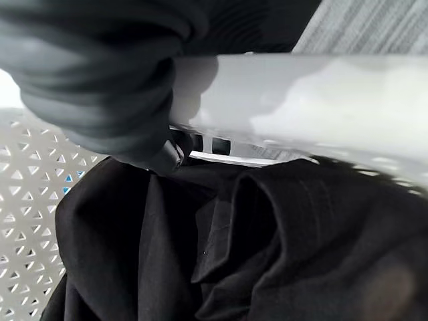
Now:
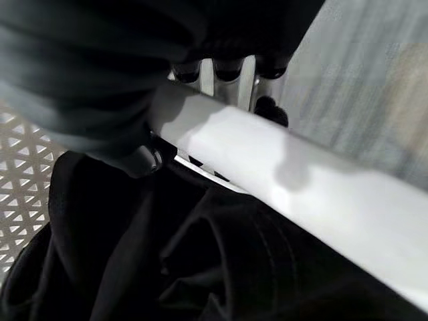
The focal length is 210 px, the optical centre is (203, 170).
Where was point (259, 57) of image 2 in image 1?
on the gripper
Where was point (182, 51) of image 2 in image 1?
on the gripper
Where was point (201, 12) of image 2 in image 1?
on the gripper
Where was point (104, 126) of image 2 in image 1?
on the gripper
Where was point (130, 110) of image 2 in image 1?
on the gripper
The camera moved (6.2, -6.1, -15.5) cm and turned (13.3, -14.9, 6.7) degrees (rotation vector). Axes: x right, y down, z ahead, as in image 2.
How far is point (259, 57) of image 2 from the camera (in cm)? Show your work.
Match in image 1: it moves with the camera, so can't triangulate
Estimated depth ≈ 8.7 cm
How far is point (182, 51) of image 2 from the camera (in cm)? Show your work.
Match in image 1: it moves with the camera, so can't triangulate
Estimated depth ≈ 6.1 cm
